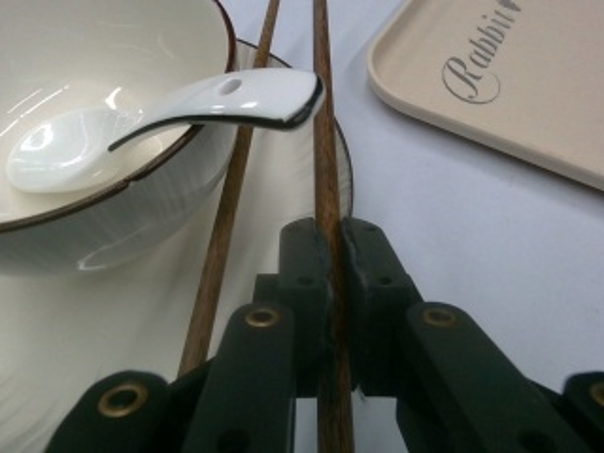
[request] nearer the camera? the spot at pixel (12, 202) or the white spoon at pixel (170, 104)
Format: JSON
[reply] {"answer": "white spoon at pixel (170, 104)"}
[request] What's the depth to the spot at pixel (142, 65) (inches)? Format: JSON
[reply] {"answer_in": 6.0}
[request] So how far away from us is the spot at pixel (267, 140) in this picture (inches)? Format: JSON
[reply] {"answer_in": 7.2}
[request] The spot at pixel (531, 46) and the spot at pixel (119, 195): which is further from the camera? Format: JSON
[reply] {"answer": "spot at pixel (531, 46)"}
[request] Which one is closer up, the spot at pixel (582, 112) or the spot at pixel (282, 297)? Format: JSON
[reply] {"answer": "spot at pixel (282, 297)"}
